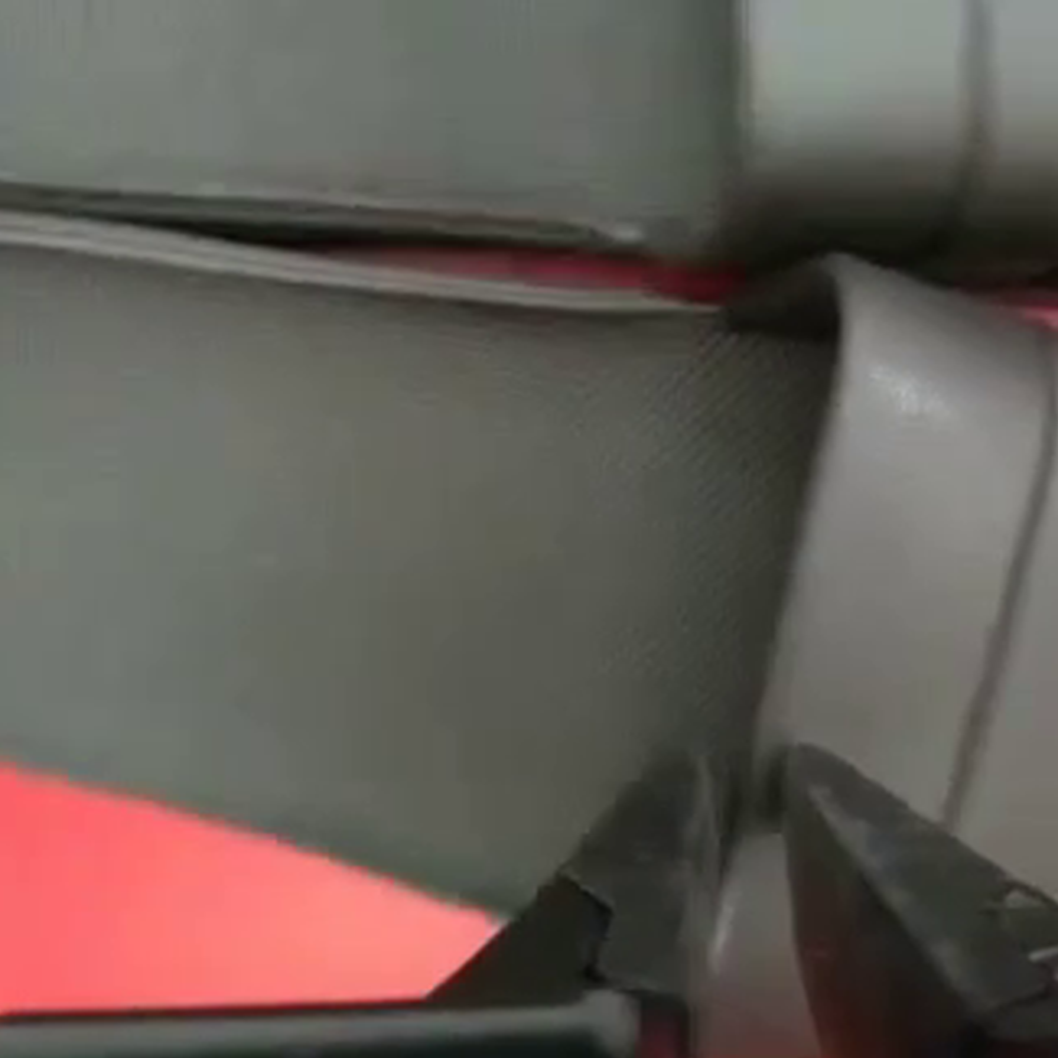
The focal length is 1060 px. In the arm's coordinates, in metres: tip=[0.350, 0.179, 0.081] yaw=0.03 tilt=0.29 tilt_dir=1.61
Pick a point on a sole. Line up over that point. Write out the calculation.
Sole: pixel (747, 854)
Spot straight below the gripper: (719, 704)
Offset right in the image ≈ 0.001 m
Offset up in the image ≈ -0.009 m
Image right, in the arm's axes = (cos(yaw), sin(yaw)) = (cos(0.03), sin(0.03)) = (1.000, 0.030)
Image up, in the arm's axes = (-sin(yaw), cos(yaw)) = (-0.030, 1.000)
Move = offset right * image right + offset up * image up = 0.001 * (1.000, 0.030) + (-0.009) * (-0.030, 1.000) = (0.001, -0.009) m
Target = tip + move = (0.350, 0.179) + (0.001, -0.009) = (0.351, 0.170) m
Length of the move = sqrt(0.001^2 + (-0.009)^2) = 0.009 m
Lined up before moving (within 0.02 m)? 0.009 < 0.02, so yes
